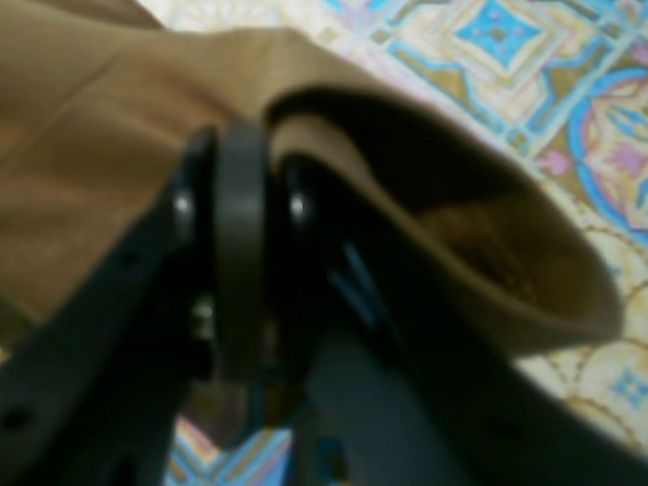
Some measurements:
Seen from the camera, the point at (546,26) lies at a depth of 0.274m.
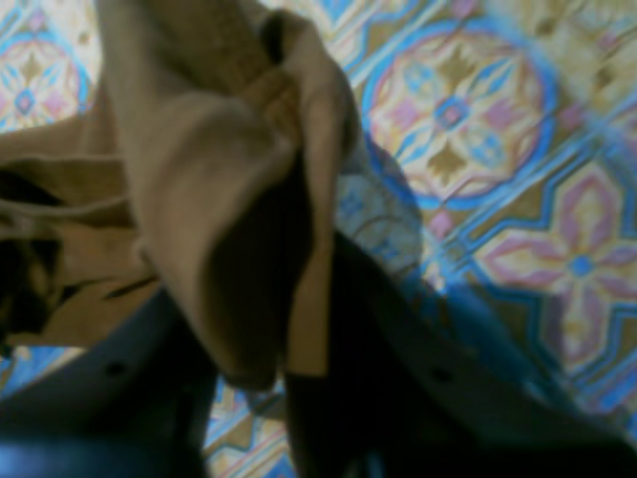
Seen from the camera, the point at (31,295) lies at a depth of 0.164m.
